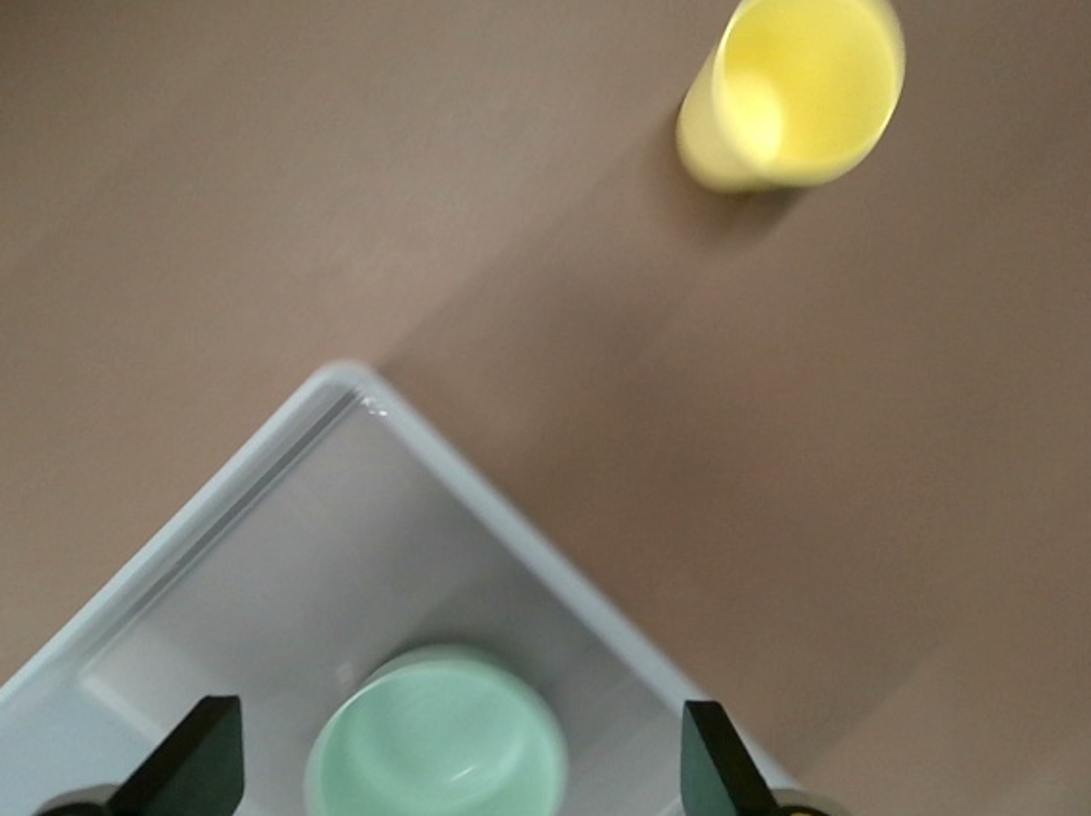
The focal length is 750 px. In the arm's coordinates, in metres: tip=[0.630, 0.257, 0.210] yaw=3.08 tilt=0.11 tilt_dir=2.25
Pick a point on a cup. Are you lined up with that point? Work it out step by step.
Cup: pixel (789, 102)
Where the gripper would land: (460, 481)
Error right in the picture ≈ 0.163 m
Error up in the picture ≈ 0.182 m
Picture right, in the arm's axes = (cos(yaw), sin(yaw)) = (cos(3.08), sin(3.08)) = (-0.998, 0.062)
Picture up, in the arm's axes = (-sin(yaw), cos(yaw)) = (-0.062, -0.998)
Move = error right * picture right + error up * picture up = 0.163 * (-0.998, 0.062) + 0.182 * (-0.062, -0.998) = (-0.174, -0.172) m
New position = tip + move = (0.630, 0.257) + (-0.174, -0.172) = (0.456, 0.085) m
Distance to move = sqrt((-0.174)^2 + (-0.172)^2) = 0.245 m
Lined up (within 0.02 m)? 0.245 >= 0.02, so no
